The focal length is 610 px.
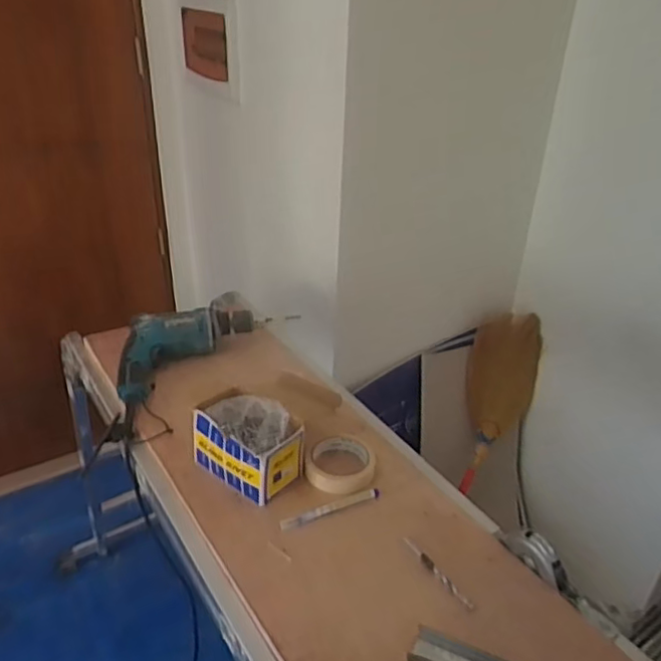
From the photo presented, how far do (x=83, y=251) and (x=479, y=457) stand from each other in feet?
4.30

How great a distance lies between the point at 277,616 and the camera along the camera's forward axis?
65.6 cm

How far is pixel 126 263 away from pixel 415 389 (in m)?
0.99

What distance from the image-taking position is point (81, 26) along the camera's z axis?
1573 millimetres

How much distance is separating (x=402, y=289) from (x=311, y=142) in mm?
512

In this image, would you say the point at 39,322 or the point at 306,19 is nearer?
the point at 306,19

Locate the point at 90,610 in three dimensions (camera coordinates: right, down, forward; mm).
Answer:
(-680, 794, 1729)

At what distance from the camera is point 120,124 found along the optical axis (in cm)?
171.6

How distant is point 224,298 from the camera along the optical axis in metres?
1.30

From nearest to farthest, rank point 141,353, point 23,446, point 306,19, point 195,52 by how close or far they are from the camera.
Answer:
point 141,353, point 306,19, point 195,52, point 23,446

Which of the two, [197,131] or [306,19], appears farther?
[197,131]

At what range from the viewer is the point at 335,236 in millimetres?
1273

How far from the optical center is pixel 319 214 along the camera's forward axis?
130.3 cm

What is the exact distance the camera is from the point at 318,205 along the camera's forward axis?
1.30m

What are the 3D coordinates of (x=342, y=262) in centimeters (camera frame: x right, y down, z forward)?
(2.7, -15.7, 140.1)

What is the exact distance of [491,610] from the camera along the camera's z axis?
0.66m

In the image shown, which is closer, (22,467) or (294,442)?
(294,442)

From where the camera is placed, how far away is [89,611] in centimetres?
172.7

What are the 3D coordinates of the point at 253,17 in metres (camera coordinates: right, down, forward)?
(-0.165, -0.675, 1.309)

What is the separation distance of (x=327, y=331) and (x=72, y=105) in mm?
939

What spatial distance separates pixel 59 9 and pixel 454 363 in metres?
1.35

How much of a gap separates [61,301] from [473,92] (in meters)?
1.35

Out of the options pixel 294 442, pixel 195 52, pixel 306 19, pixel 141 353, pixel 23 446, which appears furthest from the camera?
pixel 23 446
